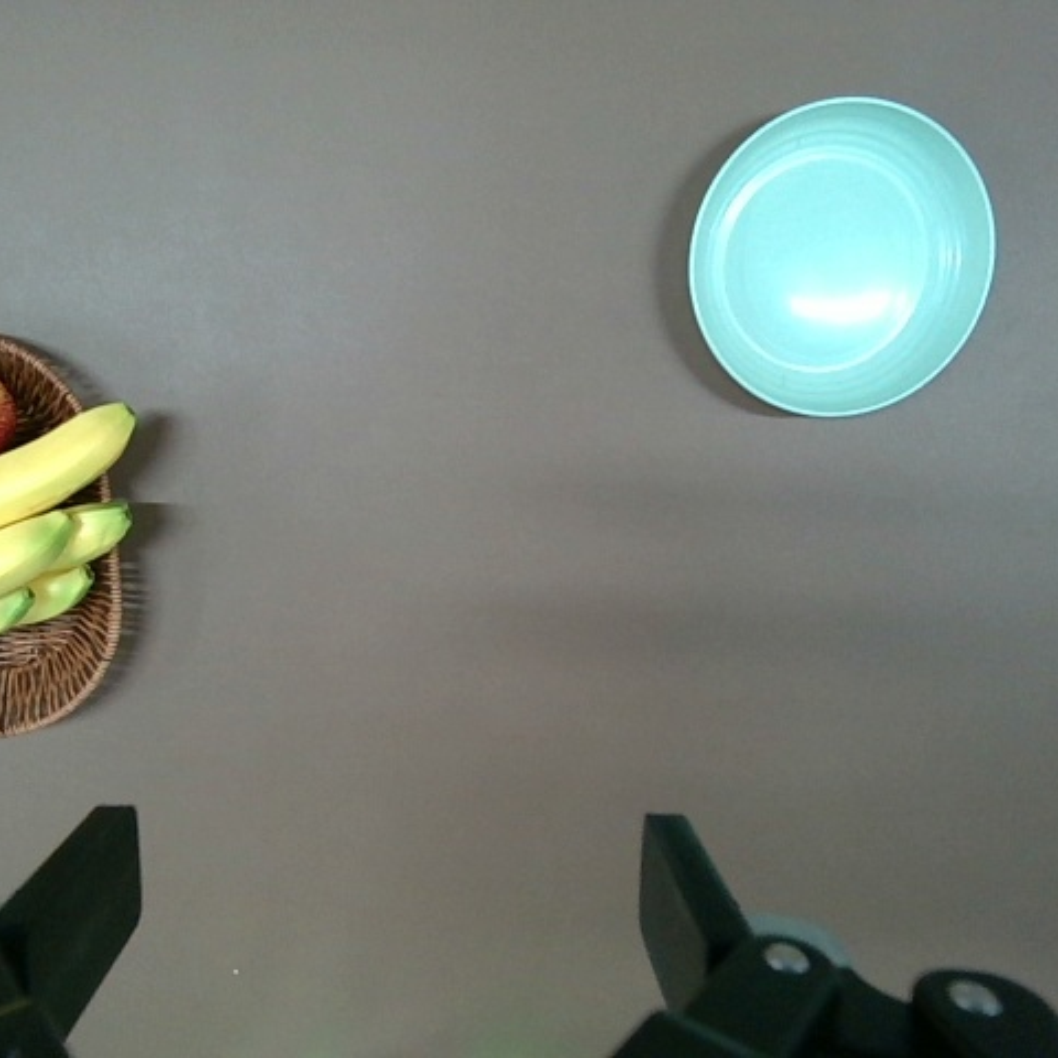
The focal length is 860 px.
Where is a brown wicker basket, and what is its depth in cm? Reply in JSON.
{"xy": [14, 682], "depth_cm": 60.1}
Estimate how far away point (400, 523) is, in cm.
59.9
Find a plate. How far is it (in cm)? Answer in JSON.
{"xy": [843, 254], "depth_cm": 56.5}
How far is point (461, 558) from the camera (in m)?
0.604
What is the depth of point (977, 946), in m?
0.661
